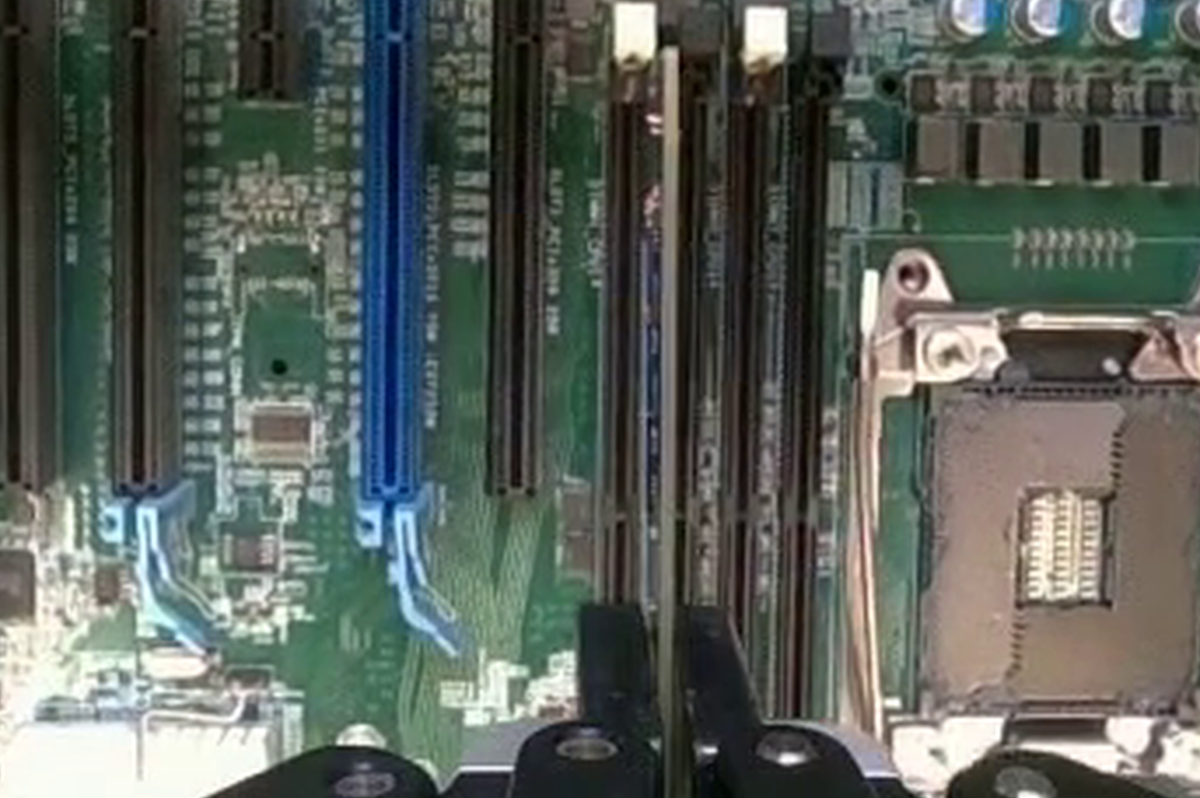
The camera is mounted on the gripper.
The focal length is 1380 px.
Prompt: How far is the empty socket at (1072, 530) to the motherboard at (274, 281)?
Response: roughly 143 millimeters

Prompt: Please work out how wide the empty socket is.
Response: roughly 46 millimeters

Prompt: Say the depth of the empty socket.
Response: roughly 237 millimeters

